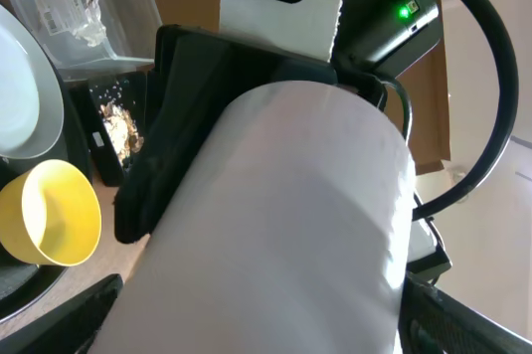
Is the yellow bowl located at 47,214 neither right of the centre nor in the exact middle of the photo?
Yes.
If you counted objects on each side of the photo's vertical midline, which side's count, left or right, would include the round white plate located at 3,106?
Left.
If the image were rotated by two quarter turns, would the round white plate located at 3,106 sit on the left or right?
Right.
